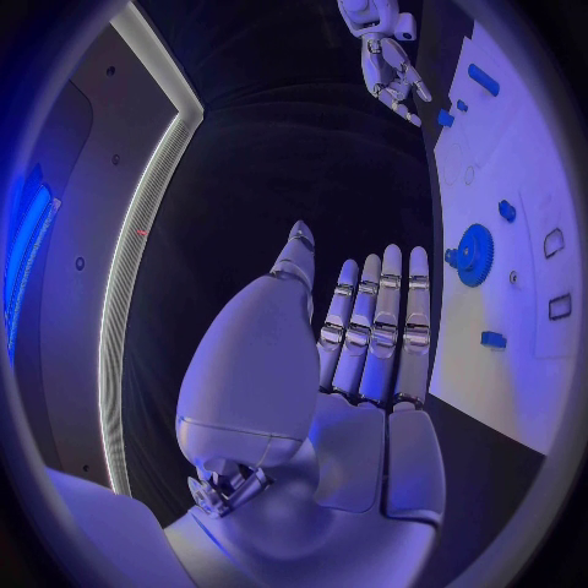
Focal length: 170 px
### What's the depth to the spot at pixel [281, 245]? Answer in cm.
58.8 cm.

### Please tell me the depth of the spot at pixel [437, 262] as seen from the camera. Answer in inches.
8.3 in.

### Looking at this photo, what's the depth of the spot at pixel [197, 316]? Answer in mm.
626 mm.

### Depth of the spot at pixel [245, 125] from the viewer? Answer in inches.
30.4 in.

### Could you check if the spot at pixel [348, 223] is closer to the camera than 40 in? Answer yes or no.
Yes.

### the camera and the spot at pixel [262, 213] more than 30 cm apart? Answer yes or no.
Yes.

